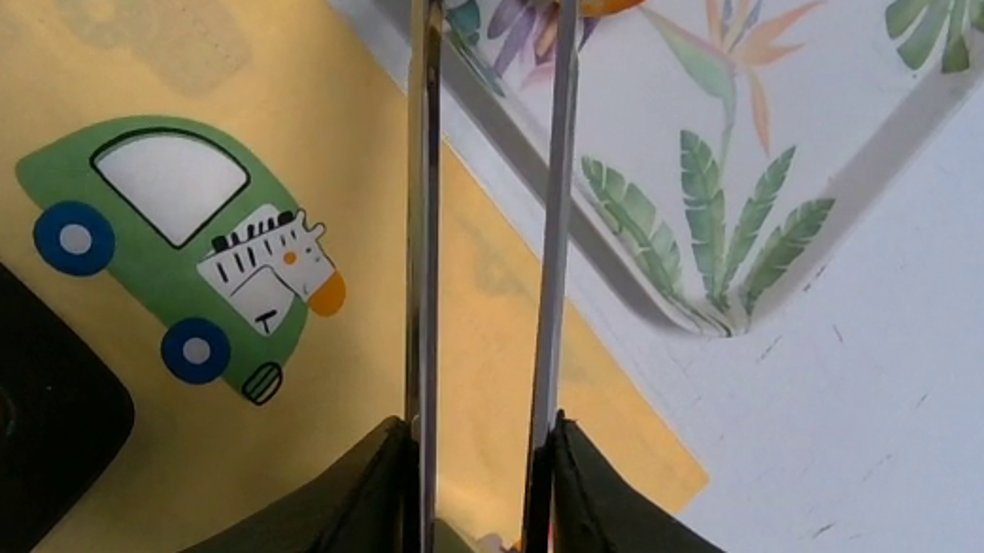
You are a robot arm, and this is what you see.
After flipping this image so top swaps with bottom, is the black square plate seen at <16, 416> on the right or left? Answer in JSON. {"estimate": "left"}
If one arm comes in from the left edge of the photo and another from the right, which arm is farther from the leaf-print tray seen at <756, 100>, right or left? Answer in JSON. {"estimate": "left"}
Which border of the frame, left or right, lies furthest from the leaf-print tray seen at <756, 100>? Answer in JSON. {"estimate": "left"}
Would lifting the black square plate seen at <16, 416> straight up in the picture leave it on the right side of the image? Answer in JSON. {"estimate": "no"}
